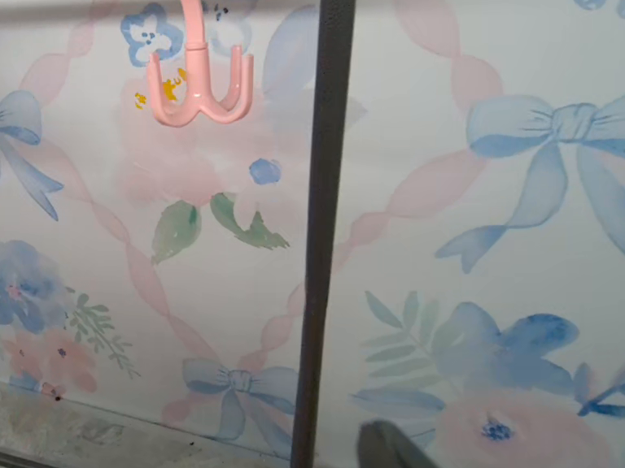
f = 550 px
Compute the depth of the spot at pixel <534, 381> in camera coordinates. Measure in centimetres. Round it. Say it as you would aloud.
Sixty-two centimetres.
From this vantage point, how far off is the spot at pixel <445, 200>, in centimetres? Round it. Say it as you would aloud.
Fifty-five centimetres.
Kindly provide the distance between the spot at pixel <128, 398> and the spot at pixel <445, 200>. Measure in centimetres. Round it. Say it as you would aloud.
Forty-five centimetres.
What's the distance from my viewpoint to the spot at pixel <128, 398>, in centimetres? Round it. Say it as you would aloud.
Seventy-one centimetres.
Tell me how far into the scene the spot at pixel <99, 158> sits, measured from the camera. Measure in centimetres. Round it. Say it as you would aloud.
Fifty-six centimetres.
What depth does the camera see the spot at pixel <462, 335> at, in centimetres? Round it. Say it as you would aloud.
Sixty-one centimetres.
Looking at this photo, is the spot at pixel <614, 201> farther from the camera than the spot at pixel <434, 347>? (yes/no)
No.
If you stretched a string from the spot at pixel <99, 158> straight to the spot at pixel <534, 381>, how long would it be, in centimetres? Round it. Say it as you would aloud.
Forty-seven centimetres.
